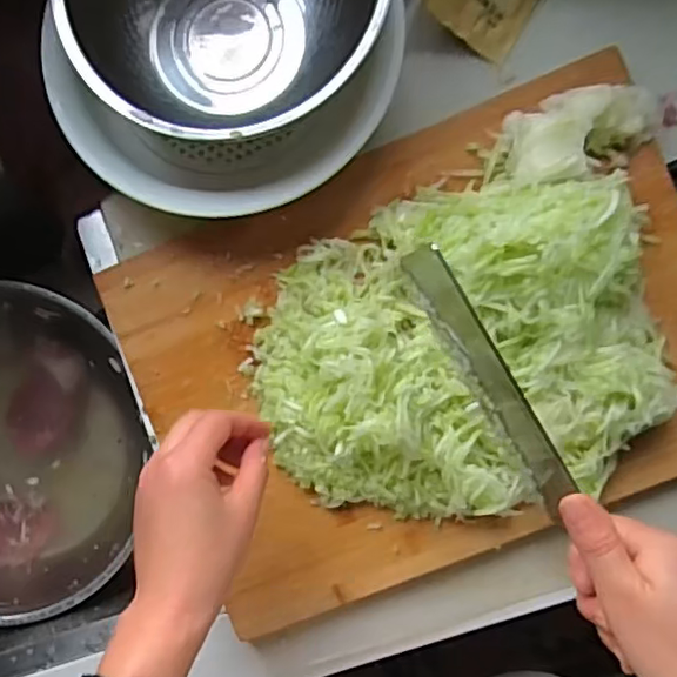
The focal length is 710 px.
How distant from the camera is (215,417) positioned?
397 mm

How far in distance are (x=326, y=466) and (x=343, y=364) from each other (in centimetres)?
7.3

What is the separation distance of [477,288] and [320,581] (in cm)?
23.0

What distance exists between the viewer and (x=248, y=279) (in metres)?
0.52

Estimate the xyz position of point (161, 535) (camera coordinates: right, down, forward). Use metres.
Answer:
(-0.095, 0.105, 0.358)

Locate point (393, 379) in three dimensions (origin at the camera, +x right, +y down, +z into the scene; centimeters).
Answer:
(3.5, 3.1, 50.0)

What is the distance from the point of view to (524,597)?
51.9 cm

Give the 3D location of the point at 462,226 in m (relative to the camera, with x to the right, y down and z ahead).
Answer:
(0.078, -0.070, 0.516)

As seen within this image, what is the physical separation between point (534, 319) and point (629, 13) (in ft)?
0.84

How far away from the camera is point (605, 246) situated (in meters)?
0.48

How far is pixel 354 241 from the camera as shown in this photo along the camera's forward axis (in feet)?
1.75

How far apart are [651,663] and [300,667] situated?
0.850ft

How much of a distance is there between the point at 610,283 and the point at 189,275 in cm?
27.8

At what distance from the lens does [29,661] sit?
0.50 m

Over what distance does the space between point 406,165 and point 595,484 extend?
0.853ft

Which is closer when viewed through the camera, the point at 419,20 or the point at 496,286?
the point at 496,286

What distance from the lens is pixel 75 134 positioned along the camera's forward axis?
19.64 inches

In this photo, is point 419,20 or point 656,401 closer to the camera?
point 656,401

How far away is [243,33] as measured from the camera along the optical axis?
555 mm

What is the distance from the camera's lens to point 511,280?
1.628 ft
